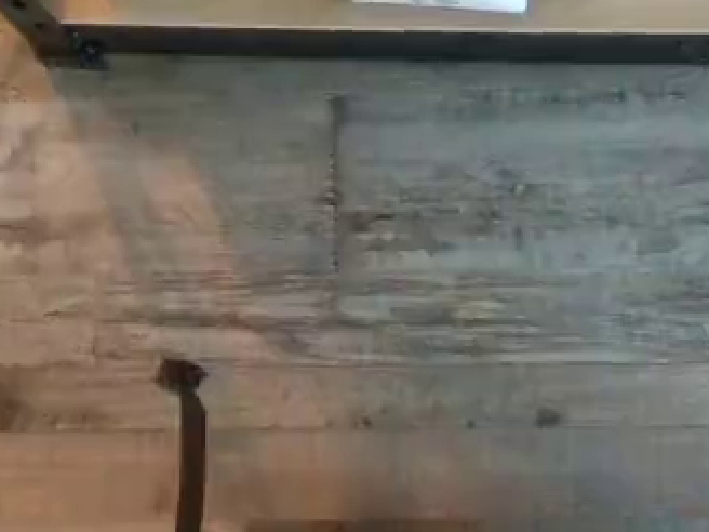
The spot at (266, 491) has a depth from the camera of 94.4 centimeters.
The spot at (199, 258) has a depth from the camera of 97.3 centimeters.
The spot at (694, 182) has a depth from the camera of 94.9 centimeters.
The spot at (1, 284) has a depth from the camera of 98.5 centimeters.
